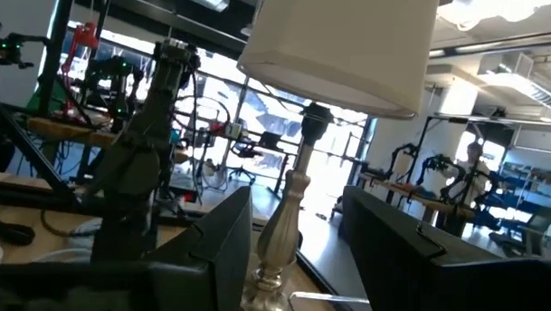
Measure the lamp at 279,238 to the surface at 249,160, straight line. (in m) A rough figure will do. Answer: 4.45 m
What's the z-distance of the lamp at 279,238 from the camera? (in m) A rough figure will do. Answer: 0.42 m
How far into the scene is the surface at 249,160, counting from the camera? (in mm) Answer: 4847 mm
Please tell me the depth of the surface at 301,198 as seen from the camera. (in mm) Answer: 426 mm
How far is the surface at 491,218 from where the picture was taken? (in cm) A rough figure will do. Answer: 358 cm
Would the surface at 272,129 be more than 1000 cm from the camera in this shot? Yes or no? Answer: no
